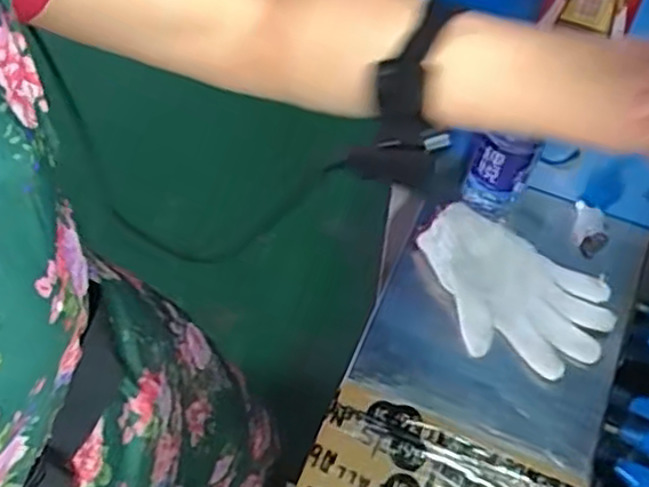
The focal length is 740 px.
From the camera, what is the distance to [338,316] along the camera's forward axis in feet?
4.59

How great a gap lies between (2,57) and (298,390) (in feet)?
3.85

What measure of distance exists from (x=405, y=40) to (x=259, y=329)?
1.07m

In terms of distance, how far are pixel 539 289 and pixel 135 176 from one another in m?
0.41

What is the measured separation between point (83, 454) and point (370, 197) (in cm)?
100.5

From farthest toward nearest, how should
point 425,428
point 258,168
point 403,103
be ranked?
point 425,428 → point 258,168 → point 403,103

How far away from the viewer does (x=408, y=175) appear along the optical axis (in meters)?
0.45

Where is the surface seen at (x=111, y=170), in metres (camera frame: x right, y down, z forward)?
(-0.190, -0.065, 0.659)

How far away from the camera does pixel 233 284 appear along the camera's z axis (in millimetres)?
1444

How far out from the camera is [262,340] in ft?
4.68

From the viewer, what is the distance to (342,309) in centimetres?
140.2

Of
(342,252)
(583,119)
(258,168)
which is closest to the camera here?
(583,119)

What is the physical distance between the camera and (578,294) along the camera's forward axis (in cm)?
74.2

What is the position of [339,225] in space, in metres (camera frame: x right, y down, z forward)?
(0.029, -0.033, 1.397)

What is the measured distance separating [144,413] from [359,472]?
27.1 cm

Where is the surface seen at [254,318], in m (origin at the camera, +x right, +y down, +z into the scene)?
(-0.136, 0.145, 1.434)

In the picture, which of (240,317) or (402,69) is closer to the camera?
(402,69)

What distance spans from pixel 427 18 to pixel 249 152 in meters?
0.25

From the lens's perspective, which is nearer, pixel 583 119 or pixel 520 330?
pixel 583 119

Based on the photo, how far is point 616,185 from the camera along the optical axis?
78.8cm

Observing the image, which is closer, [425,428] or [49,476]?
[49,476]

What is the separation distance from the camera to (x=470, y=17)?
0.40 metres

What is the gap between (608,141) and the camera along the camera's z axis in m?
0.37
